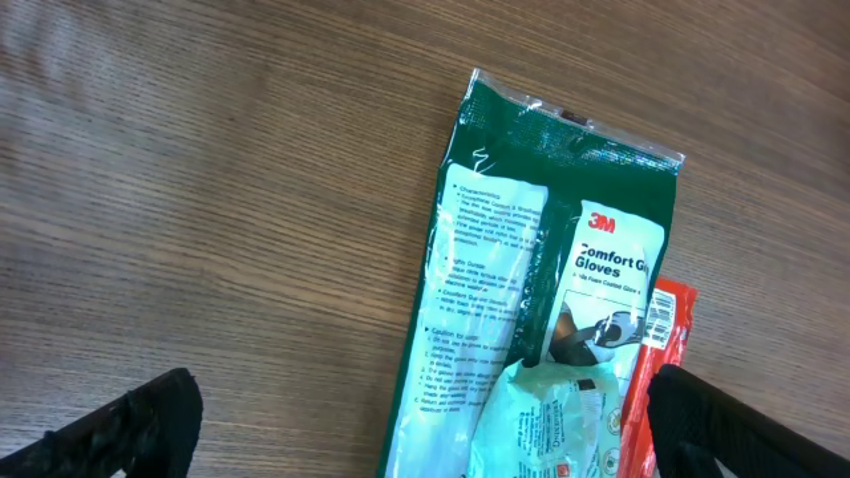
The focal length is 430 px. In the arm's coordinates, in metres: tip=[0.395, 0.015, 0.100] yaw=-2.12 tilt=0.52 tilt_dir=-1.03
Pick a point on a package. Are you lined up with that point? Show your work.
Package: pixel (555, 193)
Where the gripper would land: (364, 312)
Gap right in the image ≈ 0.091 m
Gap up in the image ≈ 0.058 m
Image right, in the arm's axes = (cos(yaw), sin(yaw)) = (cos(-2.12), sin(-2.12)) = (-0.522, -0.853)
Image up, in the arm's axes = (-sin(yaw), cos(yaw)) = (0.853, -0.522)
Move = gap right · image right + gap up · image up = 0.091 · (-0.522, -0.853) + 0.058 · (0.853, -0.522) = (0.002, -0.108) m
New position = tip + move = (0.395, 0.015) + (0.002, -0.108) = (0.397, -0.093) m
Length of the move = √(0.002² + (-0.108)²) = 0.108 m
Lined up (within 0.02 m)? 0.108 ≥ 0.02, so no
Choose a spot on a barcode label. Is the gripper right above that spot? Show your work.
Barcode label: pixel (662, 303)
Where the gripper would land: (364, 312)
Gap right in the image ≈ 0.164 m
Gap up in the image ≈ 0.001 m
Image right, in the arm's axes = (cos(yaw), sin(yaw)) = (cos(-2.12), sin(-2.12)) = (-0.522, -0.853)
Image up, in the arm's axes = (-sin(yaw), cos(yaw)) = (0.853, -0.522)
Move = gap right · image right + gap up · image up = 0.164 · (-0.522, -0.853) + 0.001 · (0.853, -0.522) = (-0.085, -0.140) m
New position = tip + move = (0.395, 0.015) + (-0.085, -0.140) = (0.310, -0.125) m
Length of the move = √((-0.085)² + (-0.140)²) = 0.164 m
Lined up (within 0.02 m)? 0.164 ≥ 0.02, so no
